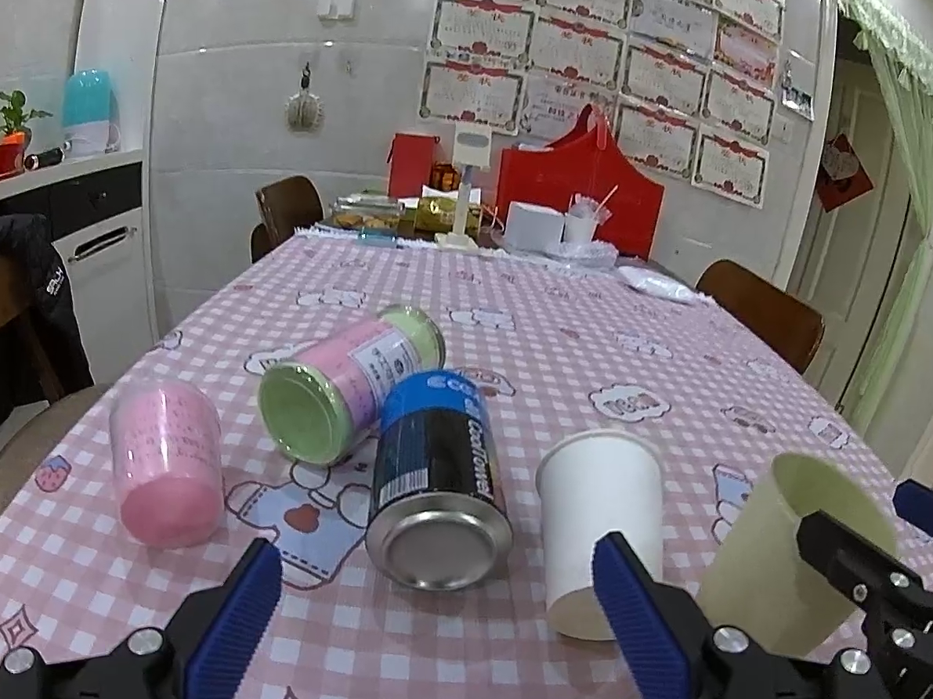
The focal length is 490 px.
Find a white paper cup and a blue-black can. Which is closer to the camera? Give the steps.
White paper cup: pixel (598, 483), depth ≈ 22.1 cm
Blue-black can: pixel (437, 532), depth ≈ 19.9 cm
Compare the depths: 19.9 < 22.1
Answer: blue-black can
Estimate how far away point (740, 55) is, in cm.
94.0
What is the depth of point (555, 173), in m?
1.036
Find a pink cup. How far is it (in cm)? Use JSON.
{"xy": [163, 426], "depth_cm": 21.5}
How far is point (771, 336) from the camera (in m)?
0.817
